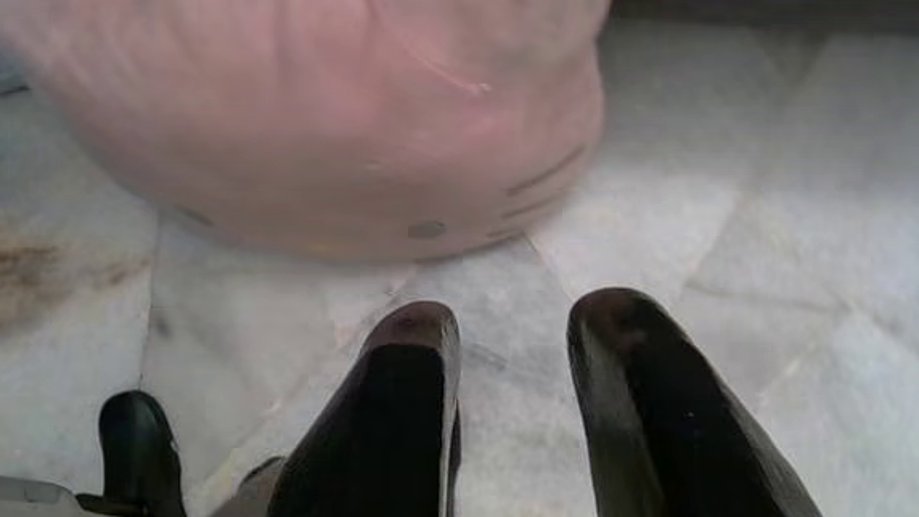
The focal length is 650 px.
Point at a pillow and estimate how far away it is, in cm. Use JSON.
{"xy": [334, 61], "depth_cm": 36.7}
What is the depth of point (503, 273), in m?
0.627
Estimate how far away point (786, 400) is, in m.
0.597
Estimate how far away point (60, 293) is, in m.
0.697
